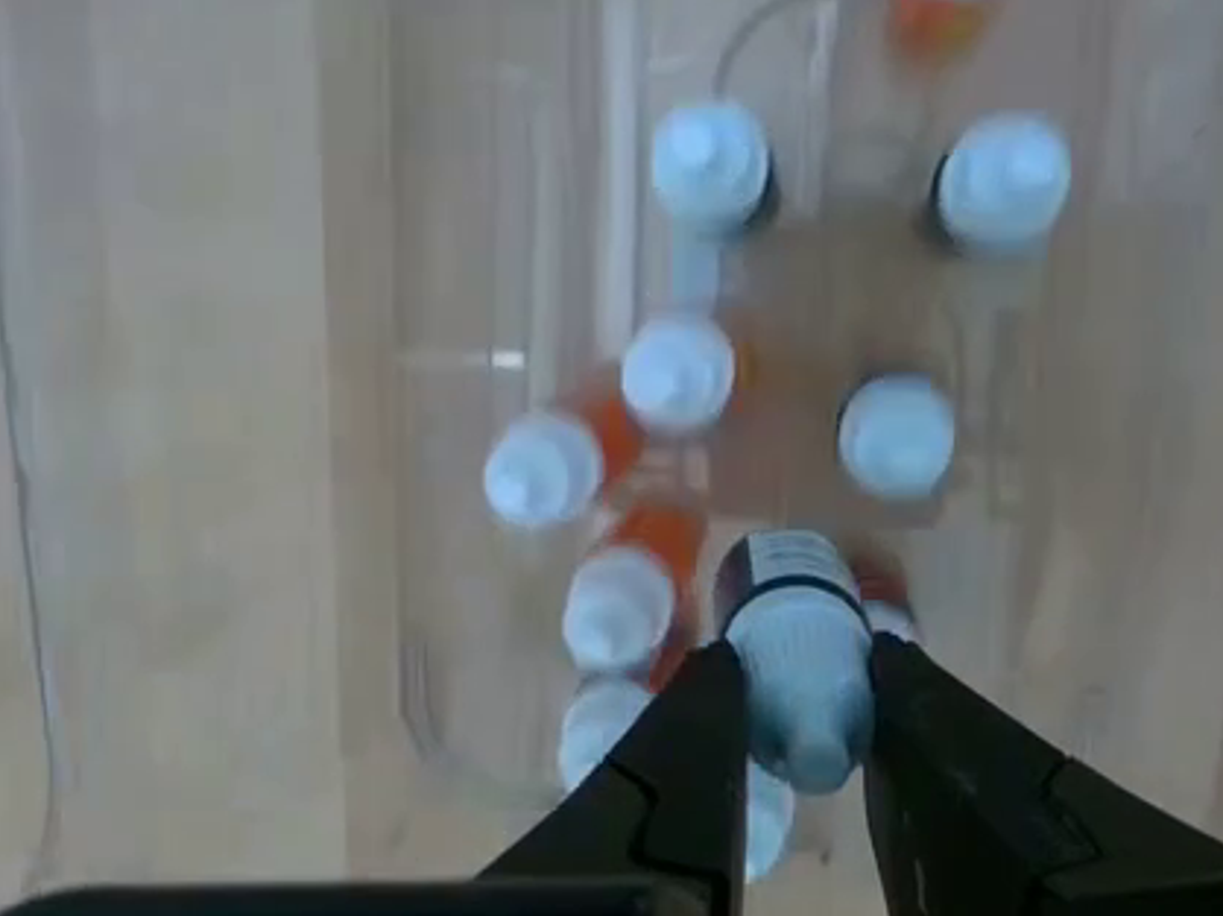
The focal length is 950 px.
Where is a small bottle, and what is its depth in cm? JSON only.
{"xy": [893, 417], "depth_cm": 14.1}
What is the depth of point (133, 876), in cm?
22.2
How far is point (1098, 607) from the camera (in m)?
0.179
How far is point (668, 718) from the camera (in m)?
0.083
